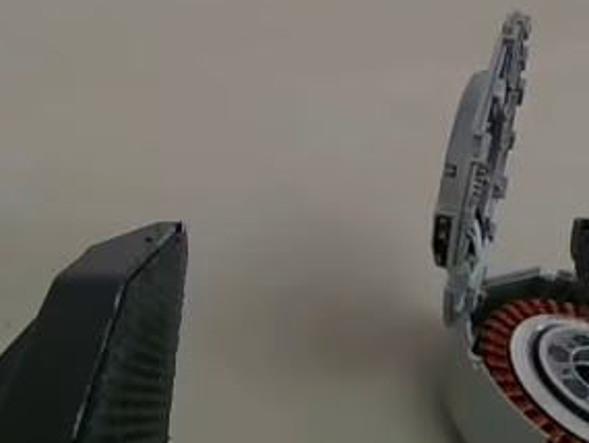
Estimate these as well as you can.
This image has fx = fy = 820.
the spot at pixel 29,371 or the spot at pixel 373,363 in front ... the spot at pixel 29,371
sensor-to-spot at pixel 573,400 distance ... 22.6 cm
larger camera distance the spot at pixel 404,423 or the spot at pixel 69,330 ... the spot at pixel 404,423
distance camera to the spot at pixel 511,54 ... 21.2 cm
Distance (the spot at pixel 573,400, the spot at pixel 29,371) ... 18.9 cm
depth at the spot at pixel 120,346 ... 7.2 cm
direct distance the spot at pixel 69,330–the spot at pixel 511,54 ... 16.9 cm
